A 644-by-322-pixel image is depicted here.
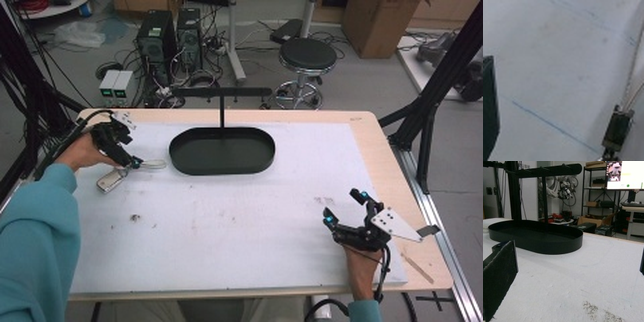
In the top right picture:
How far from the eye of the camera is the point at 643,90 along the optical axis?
0.512 feet

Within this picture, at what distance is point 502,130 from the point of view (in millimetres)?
167

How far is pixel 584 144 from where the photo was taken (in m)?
0.16

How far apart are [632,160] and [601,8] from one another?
74 millimetres

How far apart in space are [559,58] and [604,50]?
0.02 meters

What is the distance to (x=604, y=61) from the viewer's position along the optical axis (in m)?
0.16

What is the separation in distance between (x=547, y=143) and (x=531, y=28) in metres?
0.06

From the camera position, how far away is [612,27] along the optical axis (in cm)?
16.2

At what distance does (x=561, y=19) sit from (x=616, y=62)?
36mm

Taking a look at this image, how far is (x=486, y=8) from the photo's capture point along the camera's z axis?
17.6 cm

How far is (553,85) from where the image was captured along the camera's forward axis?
0.17 meters

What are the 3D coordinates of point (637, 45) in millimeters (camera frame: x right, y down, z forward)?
(33, -16, 147)

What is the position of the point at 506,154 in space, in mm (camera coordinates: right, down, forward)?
(-26, 35, 166)

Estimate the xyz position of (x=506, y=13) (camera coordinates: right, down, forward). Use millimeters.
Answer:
(-29, -35, 174)

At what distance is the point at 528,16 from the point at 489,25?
0.02 m

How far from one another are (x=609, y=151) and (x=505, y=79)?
0.06 meters

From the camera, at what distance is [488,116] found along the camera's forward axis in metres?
0.10

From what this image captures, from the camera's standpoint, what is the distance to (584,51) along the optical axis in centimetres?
16.4
